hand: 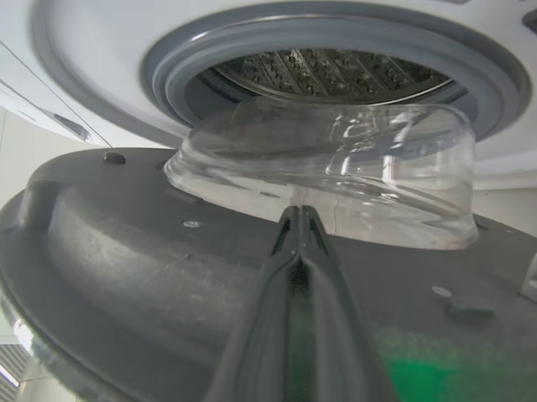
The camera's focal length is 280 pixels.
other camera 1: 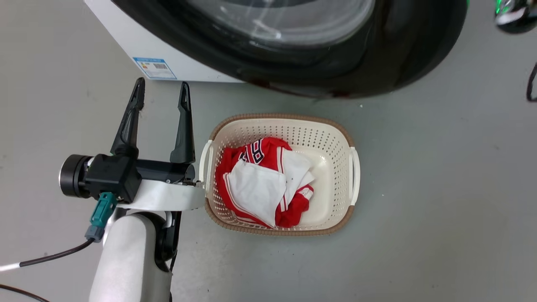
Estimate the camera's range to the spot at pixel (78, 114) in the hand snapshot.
Somewhere near 30.4cm.
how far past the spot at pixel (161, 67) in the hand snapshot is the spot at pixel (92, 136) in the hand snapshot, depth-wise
Something like 17.8cm.
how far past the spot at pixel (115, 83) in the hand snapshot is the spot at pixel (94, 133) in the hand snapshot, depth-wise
13.4cm, approximately.
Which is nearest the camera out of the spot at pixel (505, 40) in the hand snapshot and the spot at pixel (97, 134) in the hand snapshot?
The spot at pixel (505, 40) in the hand snapshot, it seems.
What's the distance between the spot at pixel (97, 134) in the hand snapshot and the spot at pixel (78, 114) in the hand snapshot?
~6.4cm
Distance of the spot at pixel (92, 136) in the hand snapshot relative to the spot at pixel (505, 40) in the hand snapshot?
roughly 43.2cm
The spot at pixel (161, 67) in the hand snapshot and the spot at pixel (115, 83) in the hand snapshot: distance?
About 6.0cm, straight-line.
